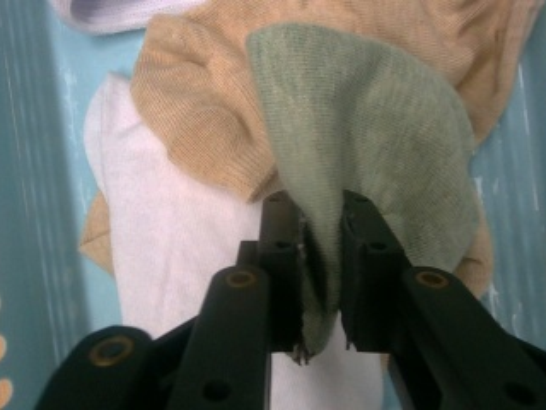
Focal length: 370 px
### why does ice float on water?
Ice is less dense than liquid water because its molecules are spaced farther apart in the crystal structure.

### Need the closer of the surface at column 151, row 132 and the surface at column 313, row 55 to the camera.
surface at column 313, row 55

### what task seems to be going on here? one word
Picking

### The white sock seen at column 162, row 257 — depth in millimeters? Digits only.
116

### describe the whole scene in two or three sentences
A black two-jaw gripper is pinching a grey-green knitted sock. Tan and white sock-like fabrics lie underneath it on a light blue surface with ridged sides, which looks like a plastic bin.

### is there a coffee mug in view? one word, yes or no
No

### Depth estimate for the tan sock seen at column 197, row 120, please. I need it in millimeters. Digits only.
113

